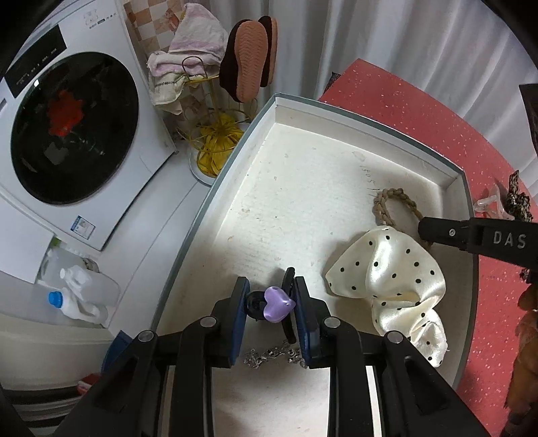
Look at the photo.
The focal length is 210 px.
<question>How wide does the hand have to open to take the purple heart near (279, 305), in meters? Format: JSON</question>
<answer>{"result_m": 0.016}</answer>
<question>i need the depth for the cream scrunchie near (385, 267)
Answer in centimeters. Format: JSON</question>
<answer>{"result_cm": 9.6}</answer>
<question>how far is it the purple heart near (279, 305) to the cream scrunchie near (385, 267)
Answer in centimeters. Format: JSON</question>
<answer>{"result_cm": 5.9}</answer>
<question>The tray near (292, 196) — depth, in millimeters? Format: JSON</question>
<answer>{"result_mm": 155}</answer>
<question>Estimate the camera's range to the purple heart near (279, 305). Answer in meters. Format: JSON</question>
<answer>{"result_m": 0.101}</answer>
